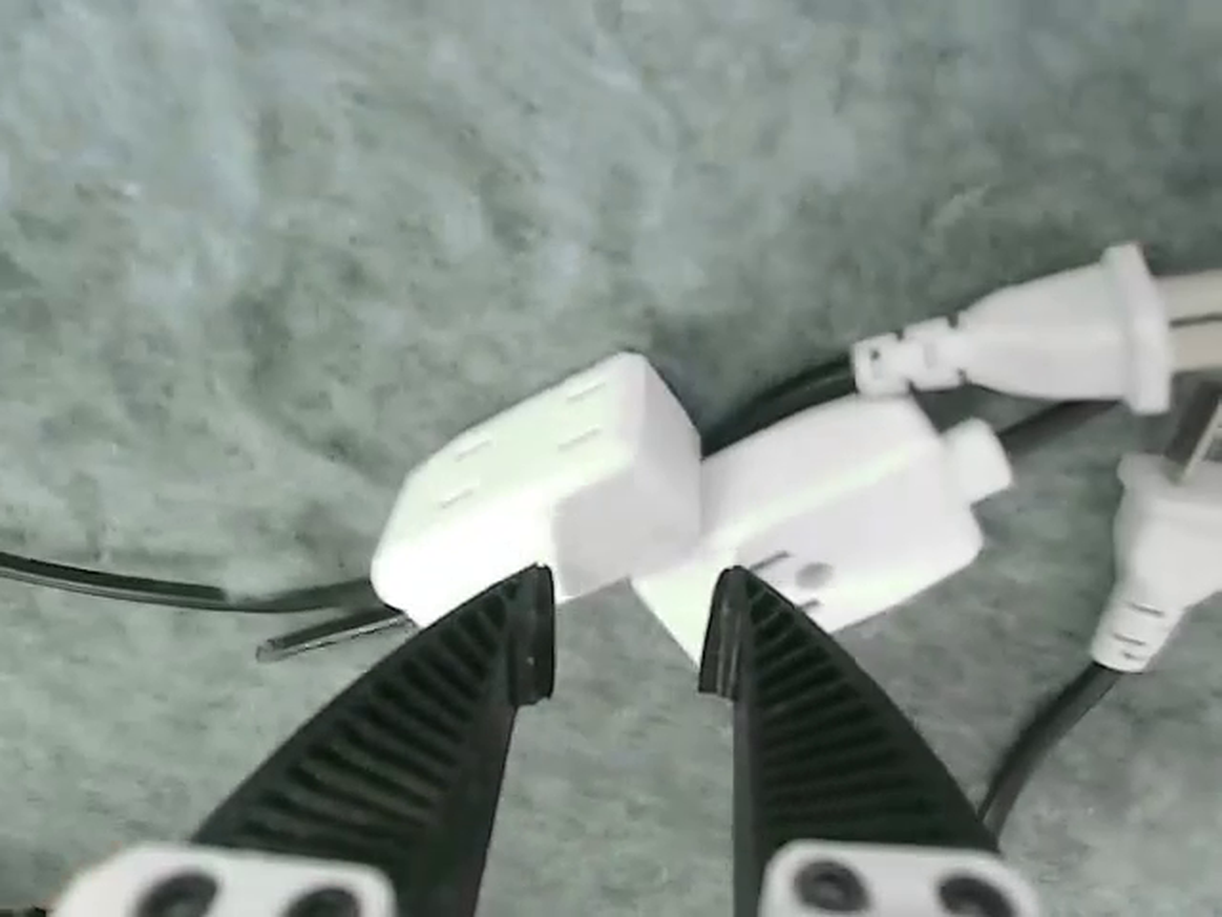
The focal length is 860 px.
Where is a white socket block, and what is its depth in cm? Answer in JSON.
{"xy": [545, 490], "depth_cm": 12.9}
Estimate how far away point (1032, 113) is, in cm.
11.8
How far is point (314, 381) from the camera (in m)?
0.149
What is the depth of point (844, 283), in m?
0.132
